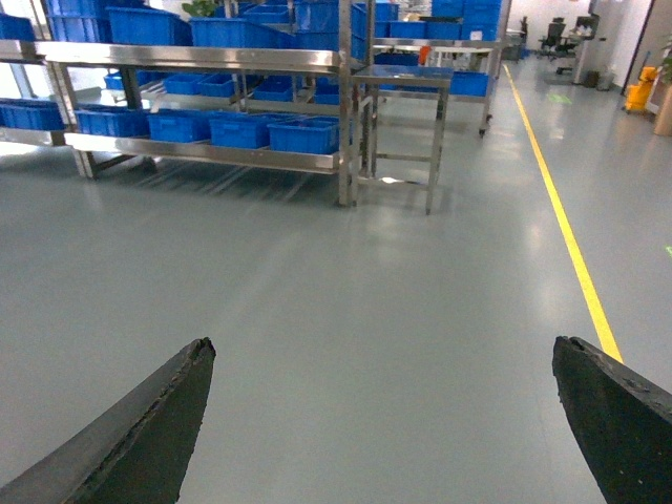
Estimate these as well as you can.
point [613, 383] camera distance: 0.3 feet.
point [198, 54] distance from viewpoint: 7.5 feet.
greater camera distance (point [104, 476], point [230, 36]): Point [230, 36].
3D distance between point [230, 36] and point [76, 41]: 3.2 feet.
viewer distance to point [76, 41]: 8.1 feet.
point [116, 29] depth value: 7.6 feet.
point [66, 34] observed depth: 8.1 feet.
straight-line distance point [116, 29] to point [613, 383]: 9.5 feet.
